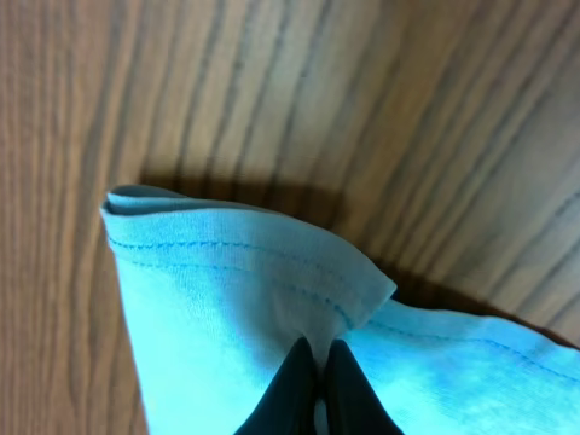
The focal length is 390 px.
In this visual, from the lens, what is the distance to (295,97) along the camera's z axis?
102 millimetres

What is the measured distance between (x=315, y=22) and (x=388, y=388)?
0.114 metres

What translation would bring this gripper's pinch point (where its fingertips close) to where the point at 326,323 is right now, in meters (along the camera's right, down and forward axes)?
(0.004, -0.002, 0.024)

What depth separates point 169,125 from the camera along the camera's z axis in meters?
0.115

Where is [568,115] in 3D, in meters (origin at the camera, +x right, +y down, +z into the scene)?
(0.066, -0.024, 0.087)

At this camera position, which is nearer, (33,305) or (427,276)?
(427,276)

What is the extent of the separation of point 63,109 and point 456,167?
11.6 cm

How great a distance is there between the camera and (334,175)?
0.109 meters

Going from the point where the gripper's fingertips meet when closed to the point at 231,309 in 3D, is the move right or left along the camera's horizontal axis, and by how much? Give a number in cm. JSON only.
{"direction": "left", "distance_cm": 2.5}

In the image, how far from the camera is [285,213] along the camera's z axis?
0.385 ft

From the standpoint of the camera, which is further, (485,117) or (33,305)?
(33,305)

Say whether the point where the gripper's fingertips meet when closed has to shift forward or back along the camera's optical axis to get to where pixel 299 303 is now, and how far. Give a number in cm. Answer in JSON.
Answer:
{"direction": "forward", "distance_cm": 2.4}

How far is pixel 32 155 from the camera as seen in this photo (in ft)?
0.437

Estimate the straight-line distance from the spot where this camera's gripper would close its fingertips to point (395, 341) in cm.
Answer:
3.7

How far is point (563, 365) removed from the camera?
0.111 meters

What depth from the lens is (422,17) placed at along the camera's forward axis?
87mm

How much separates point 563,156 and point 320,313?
7.8cm

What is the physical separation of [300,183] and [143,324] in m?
0.072

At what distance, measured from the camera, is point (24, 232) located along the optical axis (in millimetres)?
150

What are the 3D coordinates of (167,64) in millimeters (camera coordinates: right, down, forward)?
(-33, -41, 108)

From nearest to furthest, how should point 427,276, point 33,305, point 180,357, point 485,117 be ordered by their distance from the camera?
1. point 485,117
2. point 427,276
3. point 180,357
4. point 33,305

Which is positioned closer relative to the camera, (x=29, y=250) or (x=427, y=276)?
(x=427, y=276)

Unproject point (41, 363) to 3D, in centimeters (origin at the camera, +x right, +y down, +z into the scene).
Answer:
(-11.0, 6.5, 18.1)

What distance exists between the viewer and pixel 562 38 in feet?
0.267

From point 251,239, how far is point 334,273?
0.085 feet

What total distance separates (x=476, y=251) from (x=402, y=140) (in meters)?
0.038

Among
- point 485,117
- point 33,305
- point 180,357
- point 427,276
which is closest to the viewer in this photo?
point 485,117
